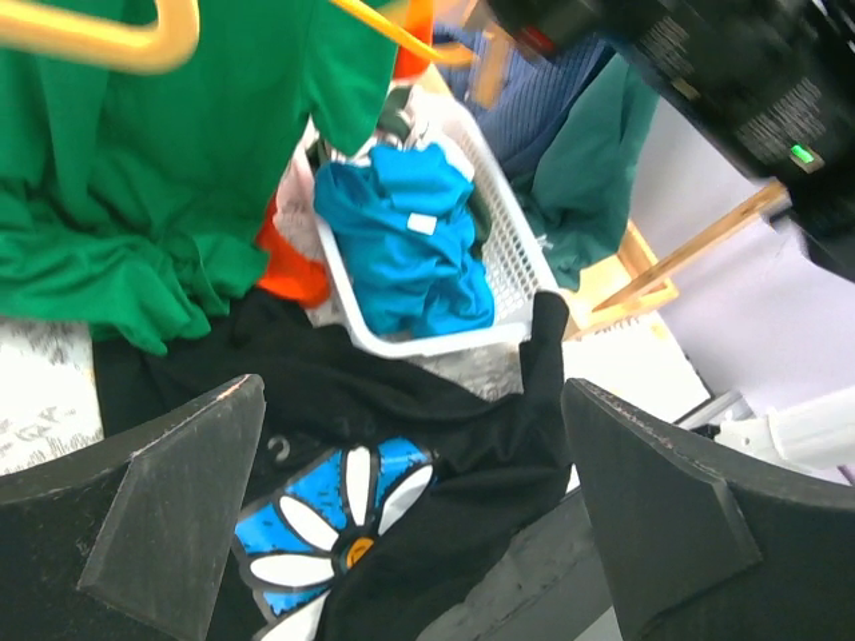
the black cloth at x=500, y=453 offset left or right ... Right 82 millimetres.
the black cloth at x=500, y=453 distance along gripper axis ... 151 millimetres.
